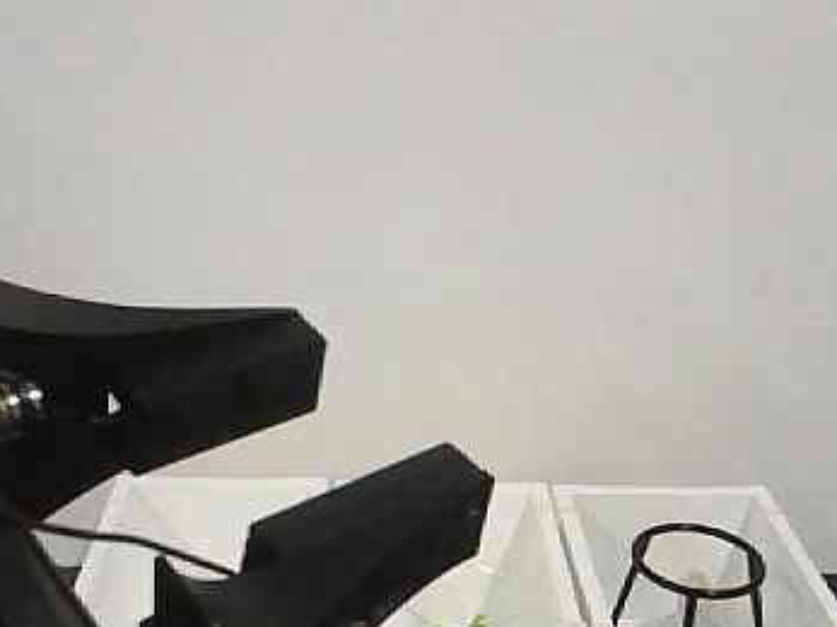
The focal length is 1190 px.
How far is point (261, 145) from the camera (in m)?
0.825
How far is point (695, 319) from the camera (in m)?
0.868
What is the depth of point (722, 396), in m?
0.895
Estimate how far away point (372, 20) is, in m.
0.789
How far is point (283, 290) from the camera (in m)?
0.866
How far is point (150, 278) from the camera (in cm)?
86.1
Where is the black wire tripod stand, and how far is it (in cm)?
(638, 567), 86.2 cm
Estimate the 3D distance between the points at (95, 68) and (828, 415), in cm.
59.4
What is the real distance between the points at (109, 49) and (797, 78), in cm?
46.6
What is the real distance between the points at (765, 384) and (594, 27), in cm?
29.6
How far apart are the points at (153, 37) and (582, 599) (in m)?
0.464
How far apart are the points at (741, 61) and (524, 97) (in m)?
0.147
